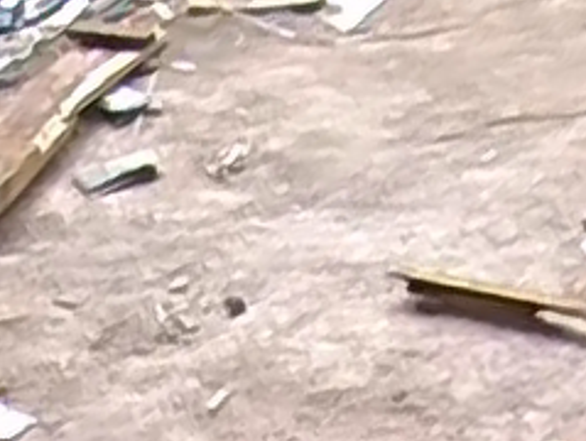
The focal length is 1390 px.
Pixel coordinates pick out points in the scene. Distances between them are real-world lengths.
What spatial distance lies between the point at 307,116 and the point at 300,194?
16.8 centimetres

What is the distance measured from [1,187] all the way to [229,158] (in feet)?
0.998

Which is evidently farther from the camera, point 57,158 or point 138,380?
point 57,158

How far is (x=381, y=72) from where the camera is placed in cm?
199.3

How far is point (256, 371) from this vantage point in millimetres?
1474

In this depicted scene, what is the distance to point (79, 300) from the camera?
161.5 cm

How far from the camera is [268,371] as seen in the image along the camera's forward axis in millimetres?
1470

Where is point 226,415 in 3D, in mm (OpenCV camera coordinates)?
(-67, 198, 1412)

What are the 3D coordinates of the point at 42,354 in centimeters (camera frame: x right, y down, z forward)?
(-27.8, 14.8, 153.4)

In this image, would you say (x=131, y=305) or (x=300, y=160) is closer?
(x=131, y=305)

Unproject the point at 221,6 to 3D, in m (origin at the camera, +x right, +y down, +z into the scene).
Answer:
(-0.113, -0.336, 2.233)

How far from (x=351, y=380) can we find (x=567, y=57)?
0.755 meters

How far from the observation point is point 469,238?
1645 millimetres

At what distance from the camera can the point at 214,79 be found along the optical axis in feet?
6.697

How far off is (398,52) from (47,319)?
74.9 cm

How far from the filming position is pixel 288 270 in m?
1.618

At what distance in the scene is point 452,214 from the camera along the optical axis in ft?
5.601

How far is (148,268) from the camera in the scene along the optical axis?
5.436ft

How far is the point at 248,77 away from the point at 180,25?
211mm

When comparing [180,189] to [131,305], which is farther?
[180,189]

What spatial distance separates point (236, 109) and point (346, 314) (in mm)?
520
